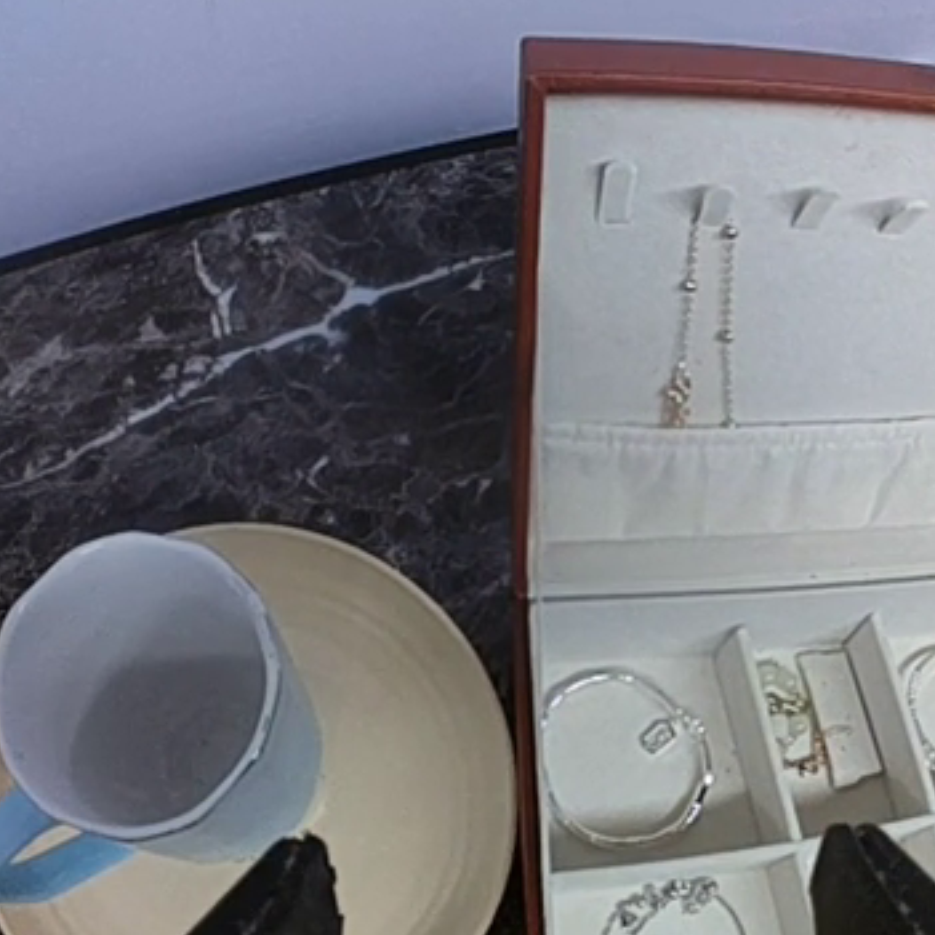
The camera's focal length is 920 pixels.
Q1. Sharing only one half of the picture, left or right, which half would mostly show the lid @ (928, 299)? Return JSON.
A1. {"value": "right"}

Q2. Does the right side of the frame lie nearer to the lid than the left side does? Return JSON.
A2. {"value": "yes"}

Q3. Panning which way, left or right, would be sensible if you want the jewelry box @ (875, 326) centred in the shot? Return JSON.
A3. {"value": "right"}

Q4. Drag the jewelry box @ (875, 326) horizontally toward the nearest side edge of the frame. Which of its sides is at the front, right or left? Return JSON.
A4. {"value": "right"}

